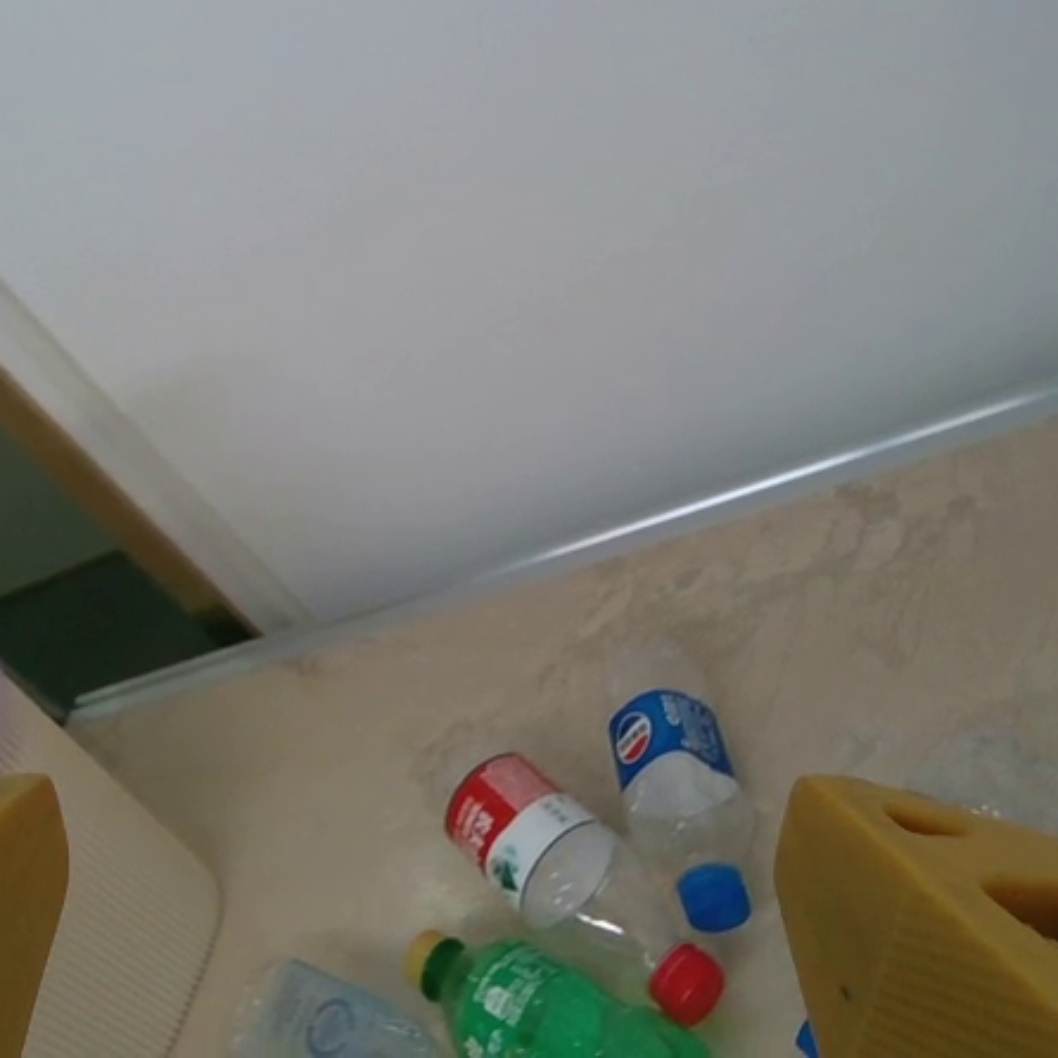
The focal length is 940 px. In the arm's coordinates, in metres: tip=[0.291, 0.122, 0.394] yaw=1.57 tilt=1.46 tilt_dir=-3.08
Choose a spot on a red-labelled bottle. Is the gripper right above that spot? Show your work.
Red-labelled bottle: pixel (527, 833)
Going straight down, the gripper lands: below the image
Offset right in the image ≈ -0.131 m
Offset up in the image ≈ 0.234 m
Image right, in the arm's axes = (cos(yaw), sin(yaw)) = (cos(1.57), sin(1.57)) = (0.001, 1.000)
Image up, in the arm's axes = (-sin(yaw), cos(yaw)) = (-1.000, 0.001)
Move = offset right · image right + offset up · image up = -0.131 · (0.001, 1.000) + 0.234 · (-1.000, 0.001) = (-0.234, -0.131) m
Target = tip + move = (0.291, 0.122) + (-0.234, -0.131) = (0.057, -0.009) m
Distance to move = √((-0.234)² + (-0.131)²) = 0.268 m
Lined up (within 0.02 m)? 0.268 ≥ 0.02, so no
